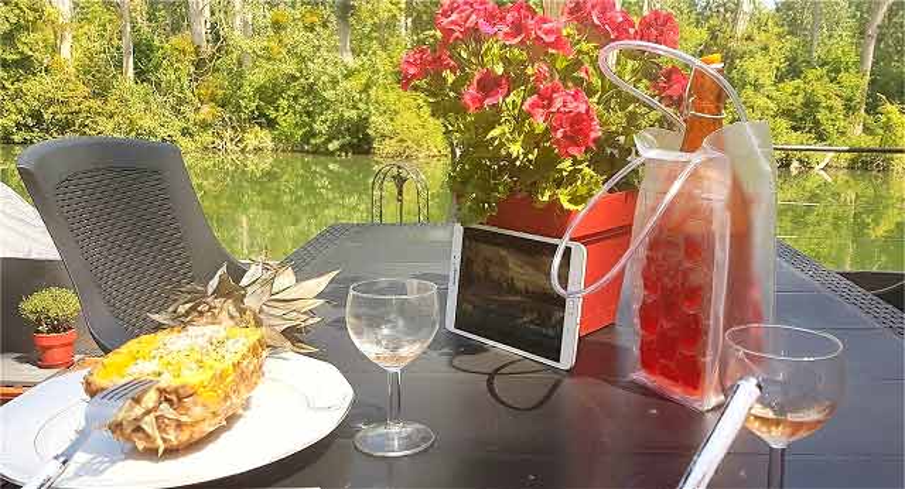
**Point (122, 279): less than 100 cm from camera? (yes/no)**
No.

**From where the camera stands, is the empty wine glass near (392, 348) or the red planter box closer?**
The empty wine glass.

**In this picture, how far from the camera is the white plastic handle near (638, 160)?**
About 111.5 cm.

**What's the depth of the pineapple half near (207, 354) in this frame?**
About 100.2 cm.

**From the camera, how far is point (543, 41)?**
About 113.3 cm.

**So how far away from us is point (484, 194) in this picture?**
About 119.7 cm.

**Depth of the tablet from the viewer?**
About 123.9 cm.

